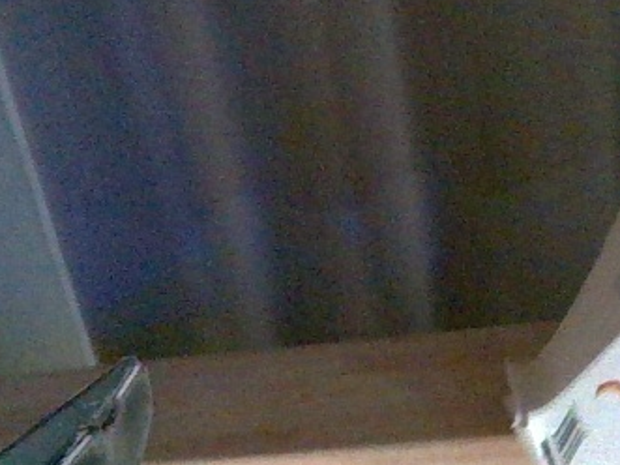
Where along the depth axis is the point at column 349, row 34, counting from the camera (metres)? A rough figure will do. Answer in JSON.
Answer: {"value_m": 0.55}
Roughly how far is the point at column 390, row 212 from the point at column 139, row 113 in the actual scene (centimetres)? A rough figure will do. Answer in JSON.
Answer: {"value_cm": 21}
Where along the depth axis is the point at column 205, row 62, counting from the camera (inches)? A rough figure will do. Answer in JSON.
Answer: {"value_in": 23}
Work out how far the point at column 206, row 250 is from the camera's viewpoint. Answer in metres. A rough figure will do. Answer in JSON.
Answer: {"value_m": 0.63}
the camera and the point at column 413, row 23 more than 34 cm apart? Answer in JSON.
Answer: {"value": true}
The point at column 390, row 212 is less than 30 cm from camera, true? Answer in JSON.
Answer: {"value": false}
